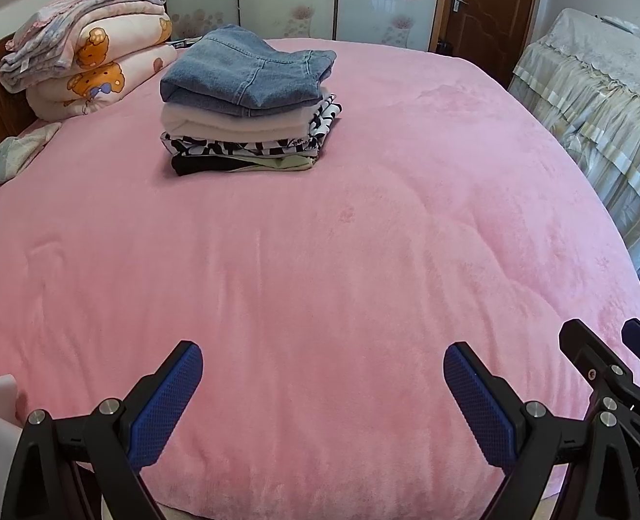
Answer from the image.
How far into the scene is the spot at (222, 403), counting from the camera (centimeters)? Use a full sentence. Relative to the camera, the spot at (222, 403) sits at a depth of 25.6 cm.
From the camera, how far is the spot at (413, 381) (centimeters)? Use a full sentence. The spot at (413, 381) has a depth from the camera of 27.7 cm.
Give the 3D distance separating the spot at (222, 403) and the spot at (458, 310). Use centimeters. Use a full sentence. The estimated distance from the spot at (458, 310) to the spot at (222, 403) is 28.2 cm.
Camera-to-spot at (302, 262) range (centimeters)? Use a full sentence. The spot at (302, 262) appears at a camera distance of 36.4 cm.
Need depth of the spot at (240, 158) from the camera. Use centimeters. Use a full sentence. The spot at (240, 158) appears at a camera distance of 48.8 cm.
